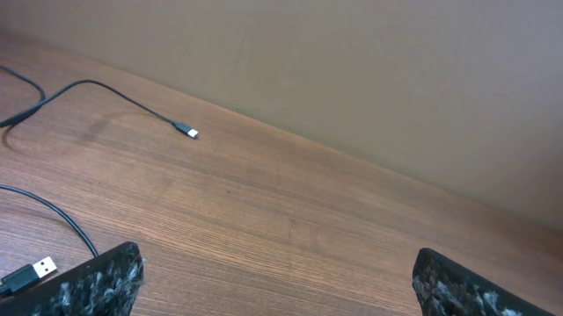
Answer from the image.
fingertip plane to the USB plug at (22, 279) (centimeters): 7.7
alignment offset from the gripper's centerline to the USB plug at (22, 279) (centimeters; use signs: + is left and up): [+19.1, -10.0]
